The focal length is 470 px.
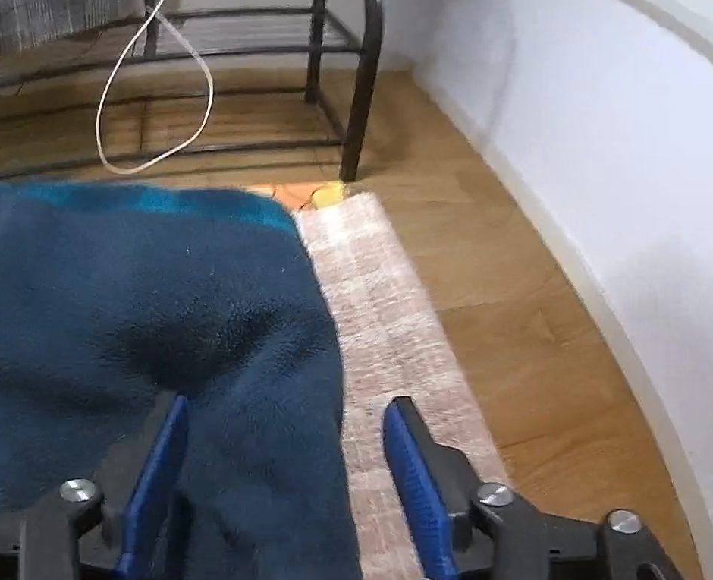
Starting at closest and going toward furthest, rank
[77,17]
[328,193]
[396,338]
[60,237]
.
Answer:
[60,237]
[396,338]
[328,193]
[77,17]

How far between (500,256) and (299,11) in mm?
651

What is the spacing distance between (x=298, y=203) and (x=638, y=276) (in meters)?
0.632

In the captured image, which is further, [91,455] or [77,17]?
[77,17]

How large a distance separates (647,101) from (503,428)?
0.550 meters

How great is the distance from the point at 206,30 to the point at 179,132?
234 millimetres

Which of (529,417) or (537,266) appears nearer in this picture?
(529,417)

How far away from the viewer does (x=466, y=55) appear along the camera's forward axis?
105.3 centimetres

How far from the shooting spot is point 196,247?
0.500 ft

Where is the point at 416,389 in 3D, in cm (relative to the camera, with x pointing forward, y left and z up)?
(24.1, -3.2, -5.2)

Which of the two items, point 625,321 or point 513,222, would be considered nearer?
point 625,321

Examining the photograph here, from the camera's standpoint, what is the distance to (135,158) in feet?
2.681

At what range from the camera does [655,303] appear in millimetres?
652

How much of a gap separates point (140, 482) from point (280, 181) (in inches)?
32.53

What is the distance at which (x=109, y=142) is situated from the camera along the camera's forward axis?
2.786 feet

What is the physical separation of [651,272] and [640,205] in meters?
0.110

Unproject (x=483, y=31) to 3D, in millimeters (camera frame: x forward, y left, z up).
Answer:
(966, -326, 606)

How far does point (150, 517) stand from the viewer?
0.073m

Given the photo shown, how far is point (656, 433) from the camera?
2.108ft

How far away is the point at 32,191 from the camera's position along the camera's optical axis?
0.168m

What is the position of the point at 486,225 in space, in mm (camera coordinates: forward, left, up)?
(901, -262, 125)

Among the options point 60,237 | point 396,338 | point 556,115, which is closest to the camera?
point 60,237

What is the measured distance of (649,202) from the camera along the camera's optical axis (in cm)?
64.0
